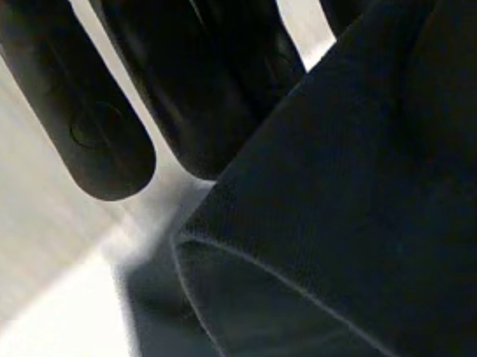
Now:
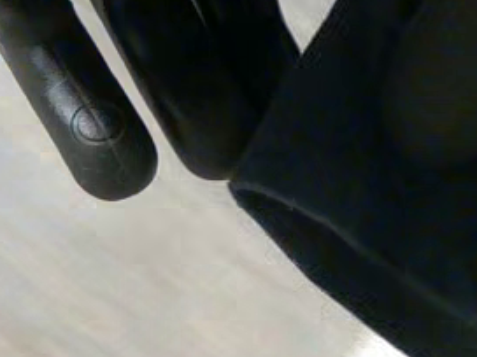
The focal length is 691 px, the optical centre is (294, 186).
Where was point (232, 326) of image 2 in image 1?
out of view
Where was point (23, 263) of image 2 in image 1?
out of view
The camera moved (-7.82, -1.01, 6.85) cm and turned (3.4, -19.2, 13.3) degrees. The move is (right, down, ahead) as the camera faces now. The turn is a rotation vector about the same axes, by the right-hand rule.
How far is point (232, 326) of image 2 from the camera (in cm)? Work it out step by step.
Match in image 1: out of view, so can't triangulate
Depth ≈ 61.5 cm
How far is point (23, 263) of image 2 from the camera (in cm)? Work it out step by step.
Match in image 1: out of view, so can't triangulate
Depth ≈ 58.6 cm
